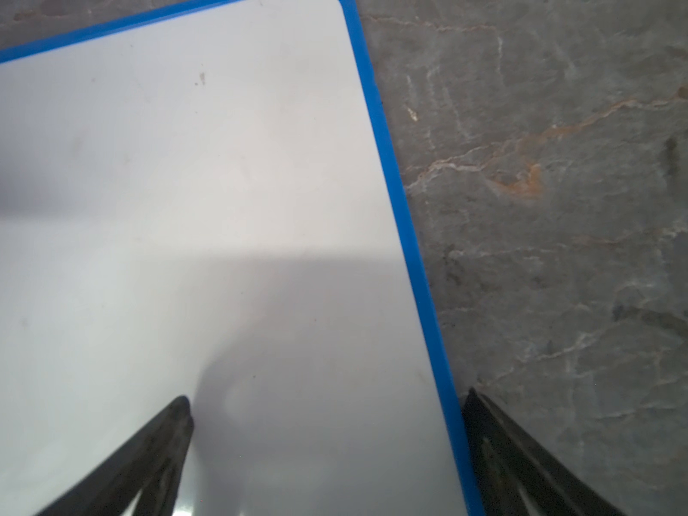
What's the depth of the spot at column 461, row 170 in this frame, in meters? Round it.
Somewhere near 0.11 m.

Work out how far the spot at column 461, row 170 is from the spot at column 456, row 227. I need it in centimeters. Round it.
It comes to 2 cm.

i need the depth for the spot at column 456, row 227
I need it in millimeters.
109 mm or so.

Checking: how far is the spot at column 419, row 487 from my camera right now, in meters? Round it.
0.10 m, roughly.

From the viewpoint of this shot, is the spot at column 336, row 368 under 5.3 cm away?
No

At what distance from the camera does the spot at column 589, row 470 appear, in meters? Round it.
It's roughly 0.10 m from the lens.

